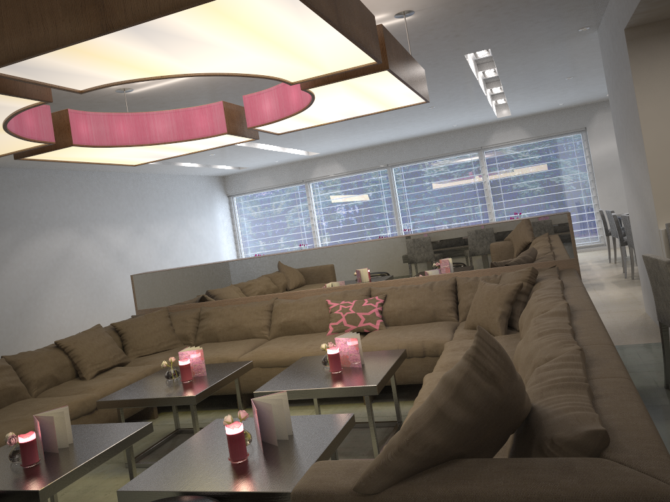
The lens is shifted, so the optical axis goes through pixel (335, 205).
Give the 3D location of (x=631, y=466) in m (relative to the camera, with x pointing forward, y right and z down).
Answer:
(1.17, 0.60, 0.53)

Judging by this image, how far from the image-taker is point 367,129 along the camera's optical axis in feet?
28.7

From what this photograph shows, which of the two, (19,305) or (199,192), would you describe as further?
(199,192)

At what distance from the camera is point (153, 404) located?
314 centimetres

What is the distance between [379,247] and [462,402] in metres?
3.24

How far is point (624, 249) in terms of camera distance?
22.4 ft

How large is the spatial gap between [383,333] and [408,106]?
1553 mm

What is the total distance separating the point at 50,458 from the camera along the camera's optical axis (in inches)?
95.1

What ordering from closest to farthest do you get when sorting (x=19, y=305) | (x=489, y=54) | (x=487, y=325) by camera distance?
(x=487, y=325) → (x=489, y=54) → (x=19, y=305)

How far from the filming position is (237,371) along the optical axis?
3478 millimetres

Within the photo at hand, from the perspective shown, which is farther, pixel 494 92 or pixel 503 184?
pixel 503 184

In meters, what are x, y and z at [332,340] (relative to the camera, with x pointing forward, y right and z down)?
(3.98, -0.02, 0.93)

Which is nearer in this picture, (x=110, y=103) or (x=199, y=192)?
(x=110, y=103)

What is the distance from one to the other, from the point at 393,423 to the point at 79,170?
22.1ft

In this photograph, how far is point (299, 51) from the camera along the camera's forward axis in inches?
91.8

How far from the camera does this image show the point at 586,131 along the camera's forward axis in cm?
999

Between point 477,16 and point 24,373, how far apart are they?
3927mm

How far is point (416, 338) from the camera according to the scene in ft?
11.9

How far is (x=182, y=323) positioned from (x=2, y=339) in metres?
3.41

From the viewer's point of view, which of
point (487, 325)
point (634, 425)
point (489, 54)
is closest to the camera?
point (634, 425)

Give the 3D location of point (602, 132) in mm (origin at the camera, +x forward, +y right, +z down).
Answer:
(9850, 4551, -1247)

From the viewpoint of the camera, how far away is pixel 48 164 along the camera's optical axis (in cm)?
743

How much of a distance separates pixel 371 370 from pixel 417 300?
118 centimetres
